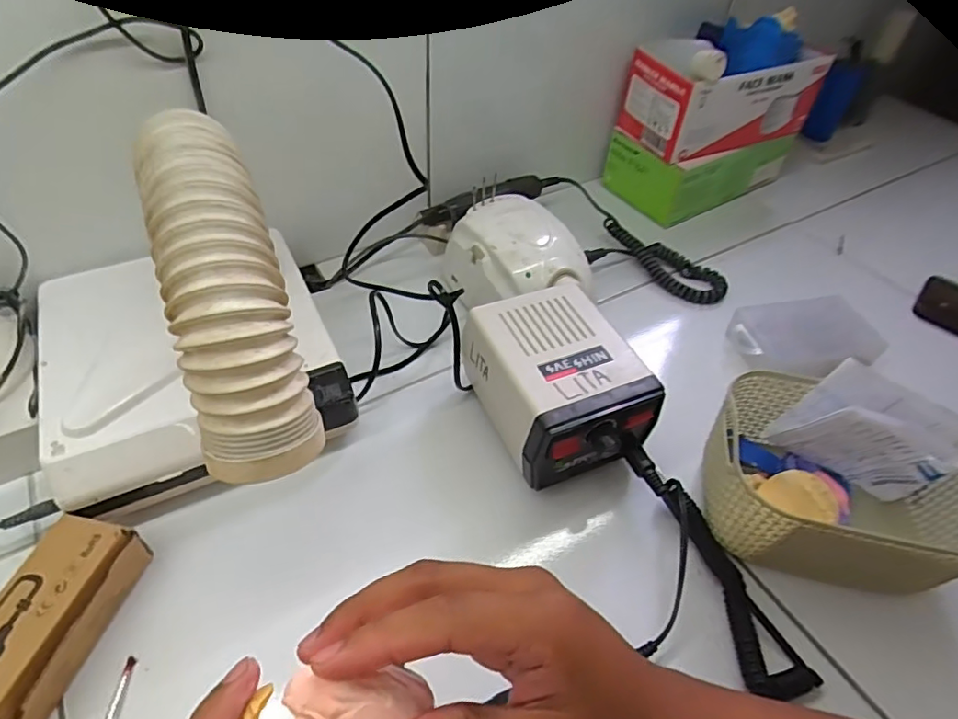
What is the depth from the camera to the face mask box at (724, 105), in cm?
64.0
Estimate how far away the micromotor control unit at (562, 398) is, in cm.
43.0
